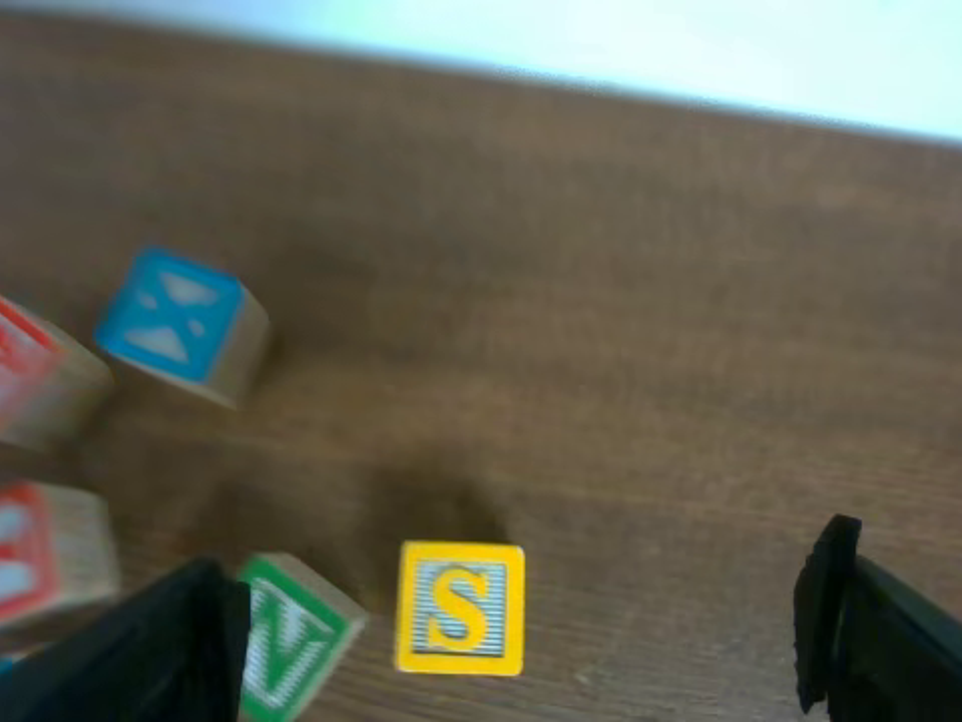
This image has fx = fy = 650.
Someone behind the camera is looking at the red-lettered cube @ 15,550. Which way should they turn their head to see the green-edged block @ 307,620, left or right? Right
Mirror the photo across its vertical centre line. From the red-lettered cube @ 15,550, which way is the green-edged block @ 307,620 now, left or right? Left
Sliding the camera sideways to centre the blue-printed cube @ 187,323, which way should it move, left or right? Left
